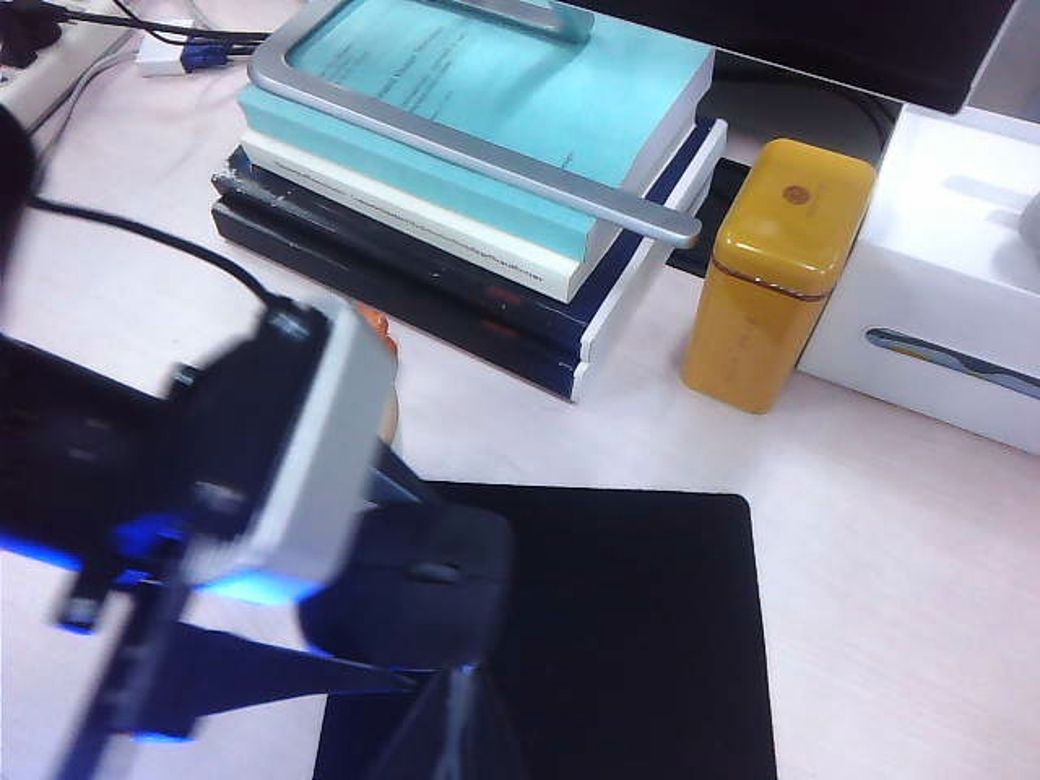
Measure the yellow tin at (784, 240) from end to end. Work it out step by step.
Physical span ≈ 15.2 cm
Opposite edges: (719, 397), (822, 150)
Span in the image = √((822 − 719)² + (397 − 150)²) = 268 px
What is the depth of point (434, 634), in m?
0.247
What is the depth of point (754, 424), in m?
0.455
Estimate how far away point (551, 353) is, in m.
0.453
